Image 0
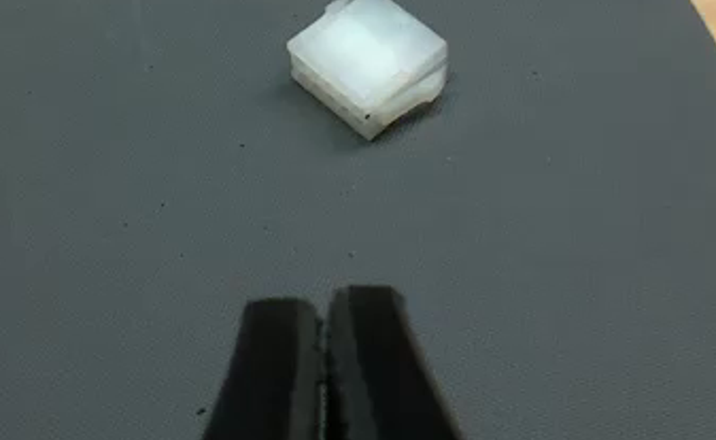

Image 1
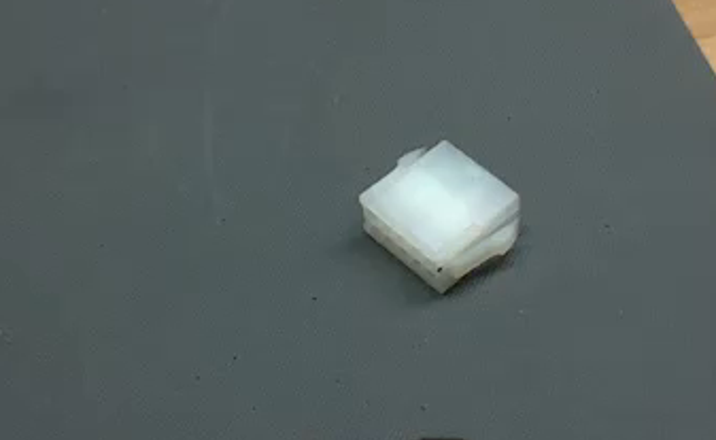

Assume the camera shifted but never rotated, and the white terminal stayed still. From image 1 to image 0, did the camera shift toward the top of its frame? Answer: no
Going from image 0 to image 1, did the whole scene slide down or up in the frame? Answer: down
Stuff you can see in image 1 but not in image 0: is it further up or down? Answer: up
